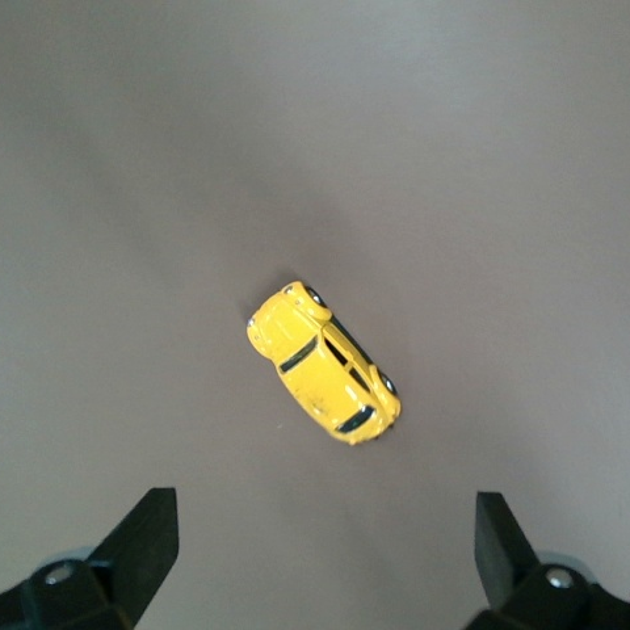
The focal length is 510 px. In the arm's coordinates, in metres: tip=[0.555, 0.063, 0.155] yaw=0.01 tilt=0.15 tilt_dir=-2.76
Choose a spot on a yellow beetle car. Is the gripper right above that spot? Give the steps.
Yellow beetle car: pixel (324, 368)
Spot straight below the gripper: (376, 377)
Gap right in the picture ≈ -0.027 m
Gap up in the picture ≈ 0.010 m
Picture right, in the arm's axes = (cos(yaw), sin(yaw)) = (cos(0.01), sin(0.01)) = (1.000, 0.010)
Picture up, in the arm's axes = (-sin(yaw), cos(yaw)) = (-0.010, 1.000)
Move = gap right × picture right + gap up × picture up = -0.027 × (1.000, 0.010) + 0.010 × (-0.010, 1.000) = (-0.027, 0.010) m
New position = tip + move = (0.555, 0.063) + (-0.027, 0.010) = (0.528, 0.073) m
Distance to move = √((-0.027)² + 0.010²) = 0.029 m
Lined up (within 0.02 m)? 0.029 ≥ 0.02, so no
